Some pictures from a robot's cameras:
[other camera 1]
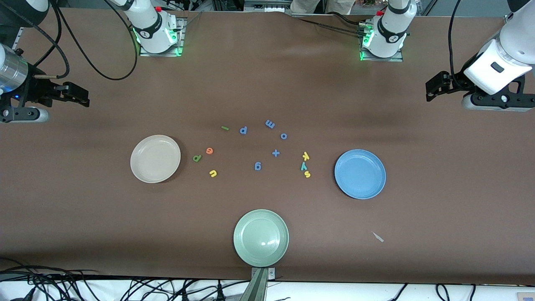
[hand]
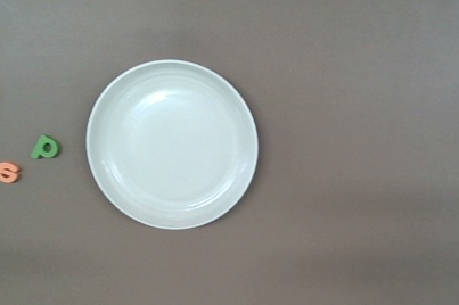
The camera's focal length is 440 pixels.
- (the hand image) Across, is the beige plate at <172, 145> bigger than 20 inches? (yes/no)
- No
